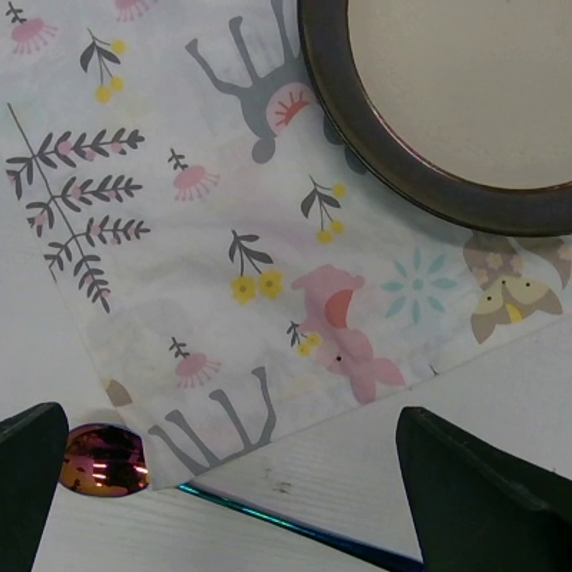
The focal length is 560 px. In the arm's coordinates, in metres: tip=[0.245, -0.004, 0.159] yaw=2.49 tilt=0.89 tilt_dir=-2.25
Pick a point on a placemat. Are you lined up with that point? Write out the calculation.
Placemat: at (230, 215)
Where the gripper would land if lowered straight down: (234, 385)
Gap right in the image ≈ -0.003 m
Gap up in the image ≈ 0.090 m
Image right, in the arm's axes = (cos(yaw), sin(yaw)) = (cos(2.49), sin(2.49)) = (-0.795, 0.606)
Image up, in the arm's axes = (-sin(yaw), cos(yaw)) = (-0.606, -0.795)
Move = gap right × image right + gap up × image up = -0.003 × (-0.795, 0.606) + 0.090 × (-0.606, -0.795) = (-0.052, -0.073) m
Target = tip + move = (0.245, -0.004) + (-0.052, -0.073) = (0.193, -0.077) m
Length of the move = √((-0.052)² + (-0.073)²) = 0.090 m
Lined up (within 0.02 m)? 0.090 ≥ 0.02, so no
